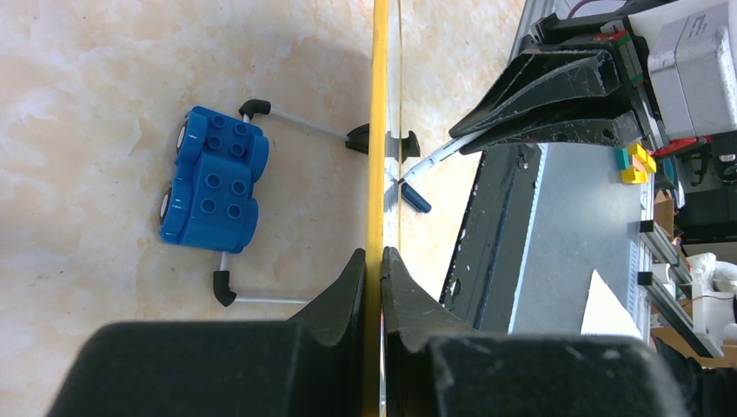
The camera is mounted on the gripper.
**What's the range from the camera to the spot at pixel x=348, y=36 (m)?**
About 0.372 m from the camera.

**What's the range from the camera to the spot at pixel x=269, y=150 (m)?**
About 0.302 m from the camera.

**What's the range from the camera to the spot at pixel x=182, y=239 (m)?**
About 0.228 m from the camera.

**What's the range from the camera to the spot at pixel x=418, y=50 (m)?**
About 0.439 m from the camera.

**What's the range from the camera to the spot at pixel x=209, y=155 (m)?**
About 0.243 m from the camera.

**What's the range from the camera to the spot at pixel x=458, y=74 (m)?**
About 0.483 m from the camera.

